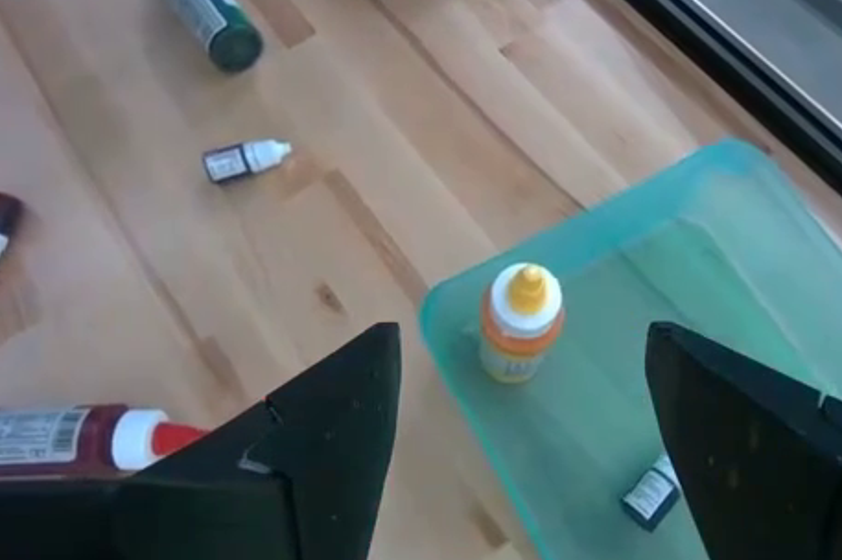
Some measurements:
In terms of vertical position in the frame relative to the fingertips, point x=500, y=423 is further down.
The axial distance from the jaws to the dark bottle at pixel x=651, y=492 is 4.9 inches.
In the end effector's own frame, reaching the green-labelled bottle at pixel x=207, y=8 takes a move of 7.1 inches to the left, 2.7 inches up and 11.9 inches forward.
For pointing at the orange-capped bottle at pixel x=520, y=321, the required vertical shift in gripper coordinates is down.
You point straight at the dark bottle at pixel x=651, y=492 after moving 2.7 inches to the right and 5.7 inches down.
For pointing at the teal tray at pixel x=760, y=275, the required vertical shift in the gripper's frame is down.
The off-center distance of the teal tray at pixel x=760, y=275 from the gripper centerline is 5.8 inches to the right.
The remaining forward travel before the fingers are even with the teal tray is 8.6 inches.
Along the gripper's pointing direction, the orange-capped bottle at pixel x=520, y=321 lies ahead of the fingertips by 4.3 inches.
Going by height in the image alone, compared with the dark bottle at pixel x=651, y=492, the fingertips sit higher.
